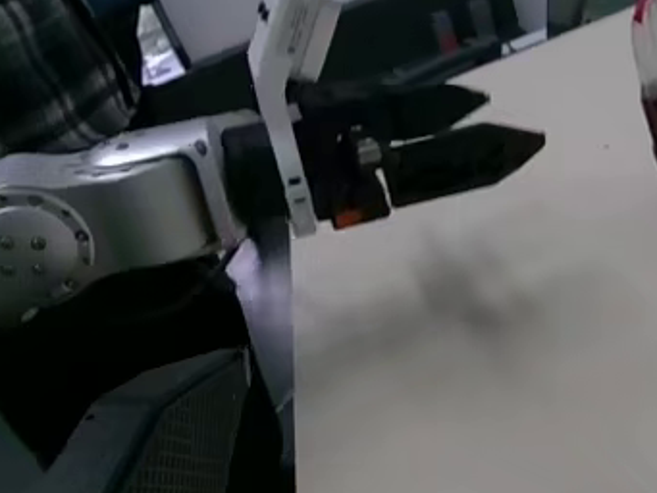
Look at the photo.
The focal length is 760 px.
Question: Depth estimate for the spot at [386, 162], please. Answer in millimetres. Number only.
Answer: 349

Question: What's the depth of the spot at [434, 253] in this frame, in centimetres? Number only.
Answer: 48.0

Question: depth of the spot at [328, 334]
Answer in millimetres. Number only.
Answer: 447

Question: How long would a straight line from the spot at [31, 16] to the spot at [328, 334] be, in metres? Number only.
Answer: 0.512

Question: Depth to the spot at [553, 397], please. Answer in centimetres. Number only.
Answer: 32.3

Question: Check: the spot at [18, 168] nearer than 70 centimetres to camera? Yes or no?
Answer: Yes.

